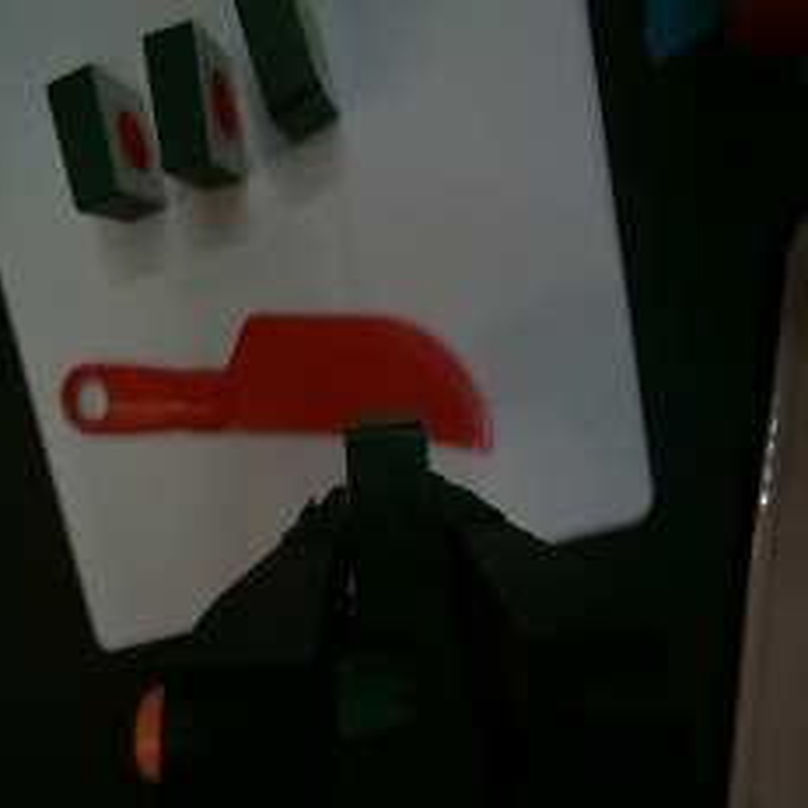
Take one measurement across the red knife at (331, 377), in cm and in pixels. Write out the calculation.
Actual size ~ 18.2 cm
Opposite edges: (75, 368), (474, 383)
Size in the image = sqrt((474 - 75)**2 + (383 - 368)**2) = 399 px
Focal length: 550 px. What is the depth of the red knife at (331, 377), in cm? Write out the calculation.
Distance from the camera = focal length * actual size / size in the image = 550 * 18.2 / 399 = 25.1 cm
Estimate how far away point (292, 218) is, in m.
0.229
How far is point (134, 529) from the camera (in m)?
0.264
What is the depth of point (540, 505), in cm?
23.0
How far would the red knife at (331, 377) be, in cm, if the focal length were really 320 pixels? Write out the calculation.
Distance from the camera = focal length * actual size / size in the image = 320 * 18.2 / 399 = 14.6 cm
